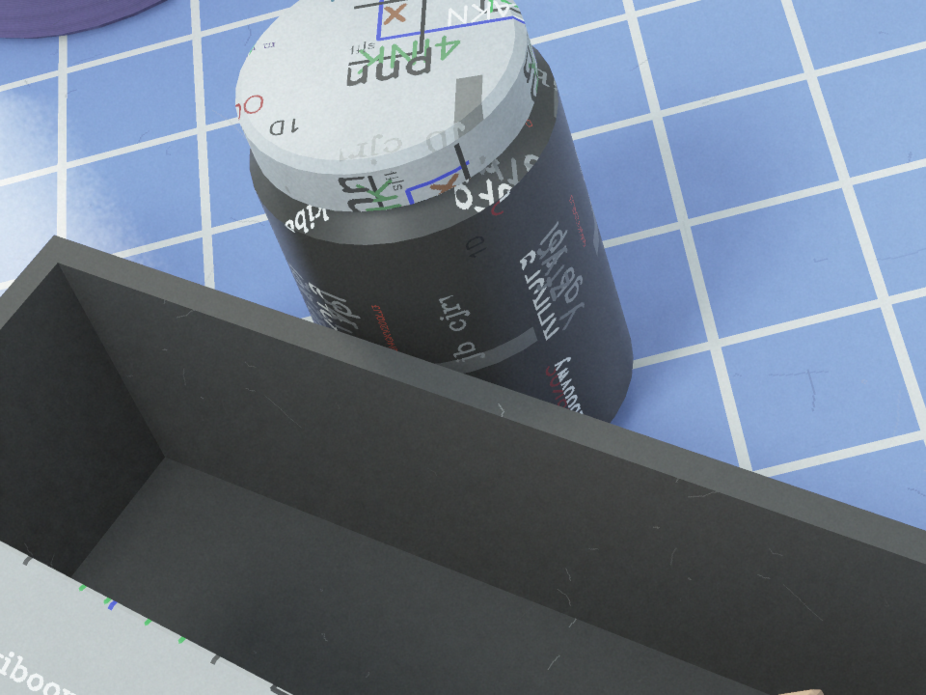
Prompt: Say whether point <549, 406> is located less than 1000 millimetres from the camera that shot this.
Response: yes

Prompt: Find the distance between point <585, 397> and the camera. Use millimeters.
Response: about 528 millimetres

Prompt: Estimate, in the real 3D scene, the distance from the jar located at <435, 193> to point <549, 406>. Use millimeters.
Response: about 50 millimetres

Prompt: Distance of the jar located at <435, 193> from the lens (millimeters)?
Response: about 470 millimetres

